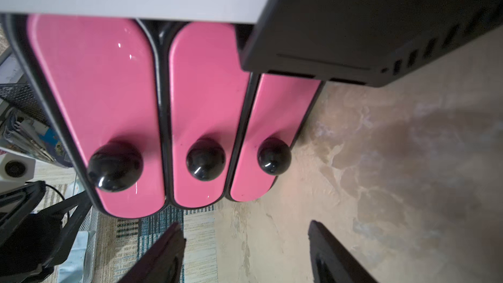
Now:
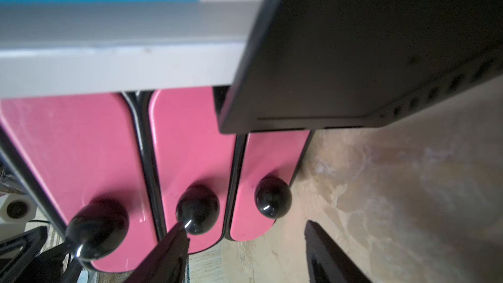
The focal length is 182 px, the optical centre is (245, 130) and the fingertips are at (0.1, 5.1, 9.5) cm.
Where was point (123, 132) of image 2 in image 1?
[144, 74]
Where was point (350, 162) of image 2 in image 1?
[348, 123]
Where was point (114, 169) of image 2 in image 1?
[132, 112]
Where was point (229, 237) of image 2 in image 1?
[229, 197]
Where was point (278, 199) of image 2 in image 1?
[279, 159]
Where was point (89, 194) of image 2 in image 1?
[108, 135]
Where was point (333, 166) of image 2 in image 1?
[332, 128]
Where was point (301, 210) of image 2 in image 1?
[298, 173]
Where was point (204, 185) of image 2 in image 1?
[212, 139]
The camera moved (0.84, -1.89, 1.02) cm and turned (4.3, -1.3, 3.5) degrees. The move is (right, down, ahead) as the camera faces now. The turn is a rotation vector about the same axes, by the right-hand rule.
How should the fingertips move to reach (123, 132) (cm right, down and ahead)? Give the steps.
Same point in image 1: (144, 74)
Lens distortion: small, but non-square pixels can throw off triangulation
Depth ≈ 9.4 cm
Right of the camera = (x - centre x) * depth / focal length = (123 - 245) * 9.4 / 182 = -6.3 cm
Down from the camera = (y - centre y) * depth / focal length = (132 - 130) * 9.4 / 182 = 0.1 cm
Offset = (right, down, depth) - fingertips = (-6.3, 0.1, 9.4) - (0.1, 5.1, 9.5) = (-6.4, -5.0, -0.1) cm
Between the fingers? no
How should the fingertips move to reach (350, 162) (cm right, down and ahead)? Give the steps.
Same point in image 1: (348, 123)
Lens distortion: small, but non-square pixels can throw off triangulation
Depth ≈ 11.9 cm
Right of the camera ≈ 6.9 cm
Down from the camera ≈ 1.9 cm
Offset = (right, down, depth) - fingertips = (6.9, 1.9, 11.9) - (0.1, 5.1, 9.5) = (6.8, -3.2, 2.4) cm
Between the fingers? no
